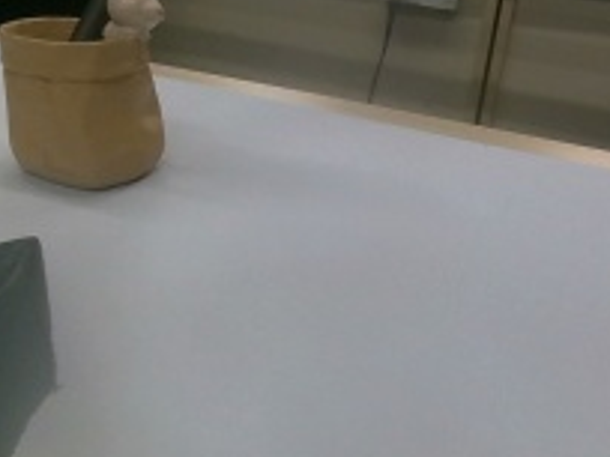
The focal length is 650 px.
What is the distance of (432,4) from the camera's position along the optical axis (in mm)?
1431

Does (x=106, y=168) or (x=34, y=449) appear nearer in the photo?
(x=34, y=449)

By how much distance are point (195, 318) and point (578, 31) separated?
136.9 cm

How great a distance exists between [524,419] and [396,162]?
21.5 cm

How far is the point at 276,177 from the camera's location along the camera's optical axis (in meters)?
0.375

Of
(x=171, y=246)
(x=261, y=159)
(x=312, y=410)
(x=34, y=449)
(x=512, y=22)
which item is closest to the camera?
(x=34, y=449)

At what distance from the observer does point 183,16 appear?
172.6cm

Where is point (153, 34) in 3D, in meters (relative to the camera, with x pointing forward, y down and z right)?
(1.788, -0.539, -0.418)

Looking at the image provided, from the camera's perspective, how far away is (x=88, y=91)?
32.5cm

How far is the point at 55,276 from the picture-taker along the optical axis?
0.906 ft

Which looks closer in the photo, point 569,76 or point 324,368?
point 324,368

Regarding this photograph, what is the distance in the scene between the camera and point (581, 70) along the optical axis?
1.413m

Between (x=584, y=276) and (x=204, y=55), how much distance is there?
5.200ft

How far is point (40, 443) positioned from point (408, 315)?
143 mm

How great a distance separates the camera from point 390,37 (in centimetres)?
153.2

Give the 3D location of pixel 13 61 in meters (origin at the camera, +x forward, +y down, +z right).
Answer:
(0.328, -0.085, -0.148)

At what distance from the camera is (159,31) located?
5.823 ft

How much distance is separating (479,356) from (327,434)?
0.072 meters

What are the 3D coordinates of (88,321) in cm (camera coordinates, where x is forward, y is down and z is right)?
(25.0, 3.5, -8.3)

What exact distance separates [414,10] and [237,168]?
4.032 feet

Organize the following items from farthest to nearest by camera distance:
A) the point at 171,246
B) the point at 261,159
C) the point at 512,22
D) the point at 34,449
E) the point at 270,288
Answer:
the point at 512,22 → the point at 261,159 → the point at 171,246 → the point at 270,288 → the point at 34,449

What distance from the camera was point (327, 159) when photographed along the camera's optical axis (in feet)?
1.318

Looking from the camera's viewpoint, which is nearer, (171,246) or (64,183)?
(171,246)
